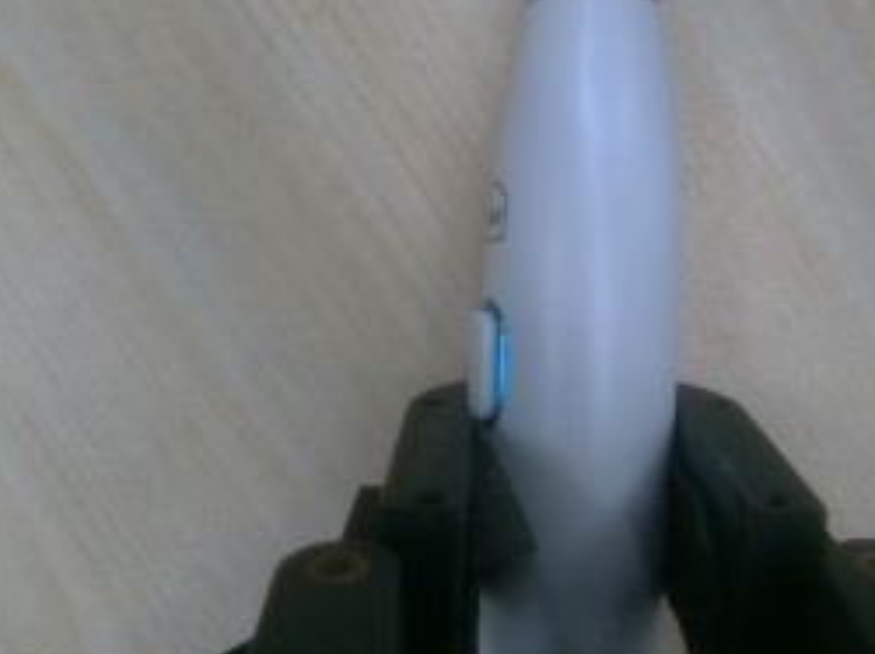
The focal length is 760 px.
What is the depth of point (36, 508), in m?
0.120
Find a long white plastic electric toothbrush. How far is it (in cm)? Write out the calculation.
Pixel: (572, 372)
Endpoints: (469, 388), (672, 395)
Size in pixels = sqrt((672 - 469)^2 + (395 - 388)^2) = 203 px
Physical size ≈ 2.3 cm
Depth = focal length * physical size / size in pixels = 760 * 2.3 / 203 = 8.6 cm
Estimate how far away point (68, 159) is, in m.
0.111
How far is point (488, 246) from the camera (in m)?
0.100
